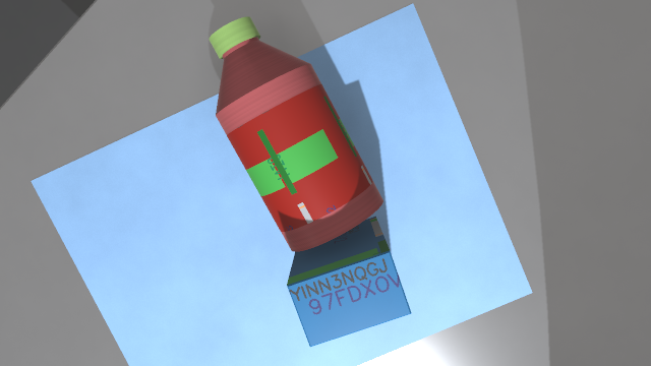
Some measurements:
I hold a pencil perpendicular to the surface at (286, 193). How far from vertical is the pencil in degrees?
26

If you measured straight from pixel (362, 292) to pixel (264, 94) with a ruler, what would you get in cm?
12.6

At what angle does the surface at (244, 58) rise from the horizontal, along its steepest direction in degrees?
38

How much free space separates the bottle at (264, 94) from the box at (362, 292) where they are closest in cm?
0.6

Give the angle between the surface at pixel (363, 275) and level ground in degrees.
0

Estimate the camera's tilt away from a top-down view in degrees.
8

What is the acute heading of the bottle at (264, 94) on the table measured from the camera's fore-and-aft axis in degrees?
33

